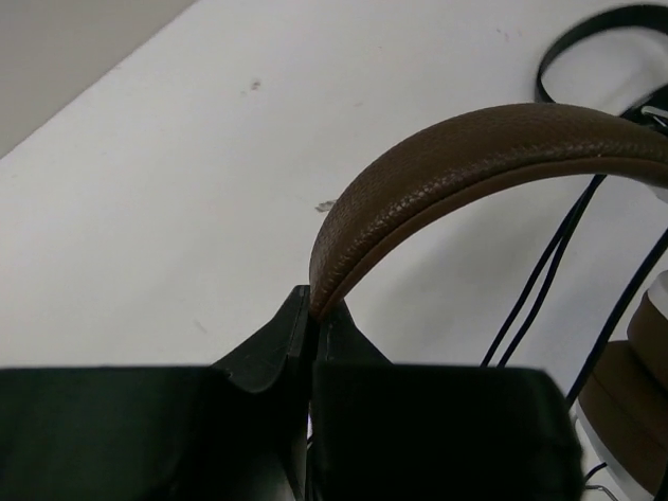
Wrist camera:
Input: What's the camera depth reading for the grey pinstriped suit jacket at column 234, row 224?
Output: Not visible
Input: Can you see the brown headband? True or false?
Output: True
Input: Along the viewing direction, how far away is point column 389, row 242?
Output: ~101 millimetres
Input: Point column 346, row 40 to point column 262, row 46, how far?
Output: ~96 millimetres
